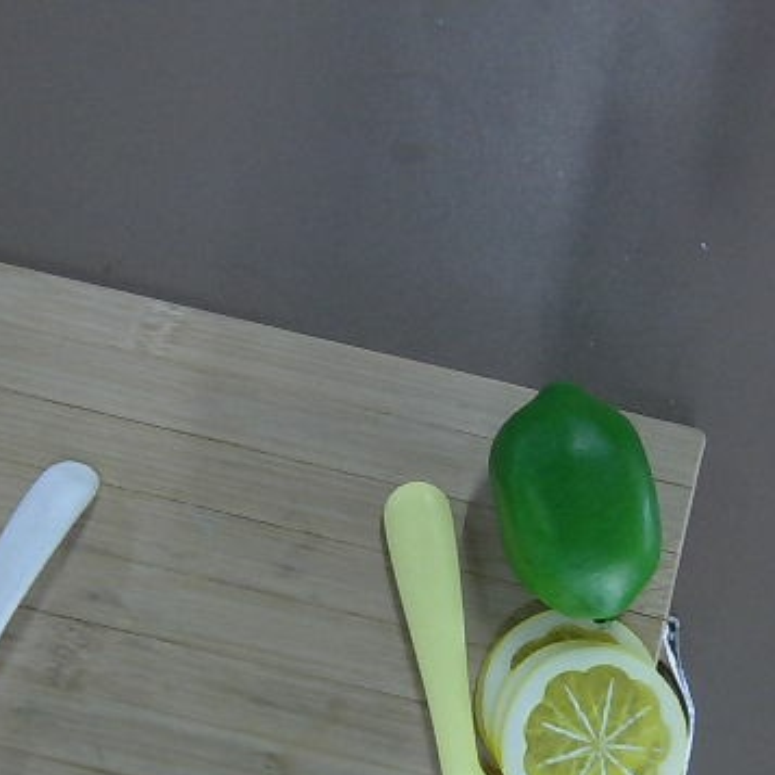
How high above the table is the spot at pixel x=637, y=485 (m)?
0.057
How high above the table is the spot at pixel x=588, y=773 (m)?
0.030
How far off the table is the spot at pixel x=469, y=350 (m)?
0.000
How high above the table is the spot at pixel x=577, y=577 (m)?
0.055
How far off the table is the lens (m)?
0.344
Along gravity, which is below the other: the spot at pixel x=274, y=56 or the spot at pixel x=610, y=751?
spot at pixel x=274, y=56
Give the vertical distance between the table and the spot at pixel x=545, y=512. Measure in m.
0.058
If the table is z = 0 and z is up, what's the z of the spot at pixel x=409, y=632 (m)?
0.020
